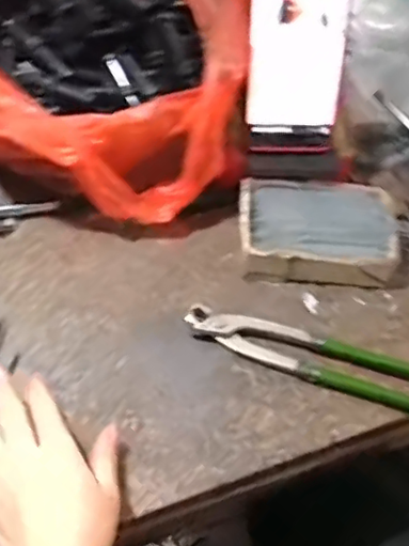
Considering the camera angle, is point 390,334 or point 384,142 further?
point 384,142

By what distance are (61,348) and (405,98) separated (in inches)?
16.85

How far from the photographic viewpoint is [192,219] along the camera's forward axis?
592mm

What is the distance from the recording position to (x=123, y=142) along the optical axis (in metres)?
0.510

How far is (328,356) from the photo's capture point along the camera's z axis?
51.2 cm

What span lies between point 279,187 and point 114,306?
180 millimetres

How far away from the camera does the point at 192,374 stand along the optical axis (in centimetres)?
49.4

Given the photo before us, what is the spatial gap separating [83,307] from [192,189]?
13.5cm

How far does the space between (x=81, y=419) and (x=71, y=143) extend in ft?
0.694

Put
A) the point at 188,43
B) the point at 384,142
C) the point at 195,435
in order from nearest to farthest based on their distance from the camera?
the point at 195,435 → the point at 188,43 → the point at 384,142

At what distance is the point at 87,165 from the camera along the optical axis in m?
0.507

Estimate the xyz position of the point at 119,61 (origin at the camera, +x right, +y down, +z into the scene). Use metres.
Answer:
(-0.069, -0.170, 0.532)

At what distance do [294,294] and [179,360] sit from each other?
0.396 ft

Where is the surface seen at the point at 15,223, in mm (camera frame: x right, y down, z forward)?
(-169, -43, 570)

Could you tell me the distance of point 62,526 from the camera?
0.359 m

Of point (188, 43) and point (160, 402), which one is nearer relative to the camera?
point (160, 402)

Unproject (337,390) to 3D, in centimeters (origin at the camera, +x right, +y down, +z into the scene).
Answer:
(10.4, 9.2, 49.2)

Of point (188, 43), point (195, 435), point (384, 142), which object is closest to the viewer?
point (195, 435)

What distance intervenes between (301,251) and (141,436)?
0.203 meters

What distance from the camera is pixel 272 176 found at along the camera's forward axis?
574 mm

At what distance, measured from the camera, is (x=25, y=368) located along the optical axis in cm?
48.9

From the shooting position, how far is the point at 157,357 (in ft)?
1.639
